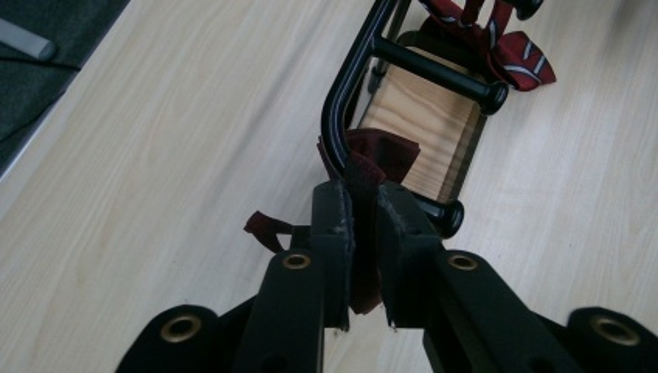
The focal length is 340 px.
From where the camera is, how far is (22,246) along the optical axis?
291mm

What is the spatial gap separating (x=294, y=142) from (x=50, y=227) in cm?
22.8

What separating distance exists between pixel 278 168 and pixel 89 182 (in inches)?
6.79

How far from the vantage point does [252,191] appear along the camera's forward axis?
0.30m

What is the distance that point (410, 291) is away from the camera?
7.8 cm

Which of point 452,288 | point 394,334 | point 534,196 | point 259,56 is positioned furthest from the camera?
point 259,56

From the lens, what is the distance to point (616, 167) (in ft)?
1.00

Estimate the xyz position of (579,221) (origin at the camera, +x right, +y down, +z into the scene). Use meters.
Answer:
(0.220, 0.031, 0.294)

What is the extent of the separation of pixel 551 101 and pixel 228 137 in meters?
0.31

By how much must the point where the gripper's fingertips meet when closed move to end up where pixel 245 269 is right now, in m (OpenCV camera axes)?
(-0.080, 0.063, 0.172)

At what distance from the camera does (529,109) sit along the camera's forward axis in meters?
0.32

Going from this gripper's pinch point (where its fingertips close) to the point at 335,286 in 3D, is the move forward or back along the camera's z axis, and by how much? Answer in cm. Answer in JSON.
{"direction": "back", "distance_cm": 3.3}

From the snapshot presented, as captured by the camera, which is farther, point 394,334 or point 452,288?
point 394,334

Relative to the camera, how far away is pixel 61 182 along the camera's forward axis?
304 mm

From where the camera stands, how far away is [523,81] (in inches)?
10.44

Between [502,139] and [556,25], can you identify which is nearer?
[502,139]

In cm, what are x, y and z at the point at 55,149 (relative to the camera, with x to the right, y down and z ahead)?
(-25.5, -3.4, 31.1)

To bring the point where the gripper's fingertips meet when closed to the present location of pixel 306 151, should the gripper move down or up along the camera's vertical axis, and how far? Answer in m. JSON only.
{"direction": "up", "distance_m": 0.040}

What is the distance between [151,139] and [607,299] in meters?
0.42

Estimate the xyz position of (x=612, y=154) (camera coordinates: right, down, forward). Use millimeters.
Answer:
(260, -29, 307)

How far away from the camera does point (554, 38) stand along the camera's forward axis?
33.5 centimetres

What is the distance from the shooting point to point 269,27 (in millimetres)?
339

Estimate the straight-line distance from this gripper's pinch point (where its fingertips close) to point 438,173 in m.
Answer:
0.20

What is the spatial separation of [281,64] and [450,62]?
16.2cm

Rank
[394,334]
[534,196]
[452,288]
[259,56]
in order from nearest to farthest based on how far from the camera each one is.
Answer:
[452,288] < [394,334] < [534,196] < [259,56]

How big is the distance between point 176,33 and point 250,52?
0.08 metres

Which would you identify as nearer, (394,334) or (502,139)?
(394,334)
